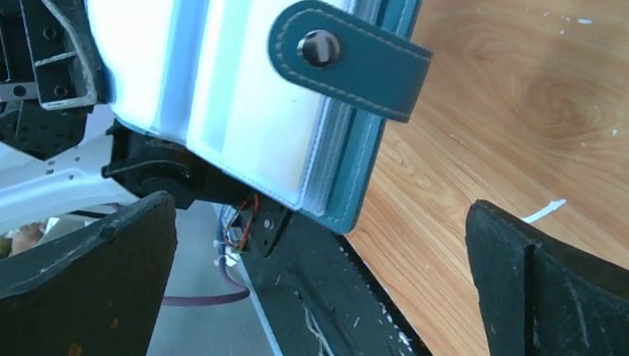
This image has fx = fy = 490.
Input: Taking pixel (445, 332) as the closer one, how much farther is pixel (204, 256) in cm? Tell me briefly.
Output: 34.8 centimetres.
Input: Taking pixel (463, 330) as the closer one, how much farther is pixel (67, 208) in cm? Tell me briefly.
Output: 21.1 centimetres.
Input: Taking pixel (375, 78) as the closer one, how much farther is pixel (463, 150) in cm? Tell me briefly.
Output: 18.3 centimetres.
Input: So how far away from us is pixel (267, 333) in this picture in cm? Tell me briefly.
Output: The camera is 47.4 centimetres from pixel (267, 333).
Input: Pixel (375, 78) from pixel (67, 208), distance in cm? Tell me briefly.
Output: About 45.6 centimetres.
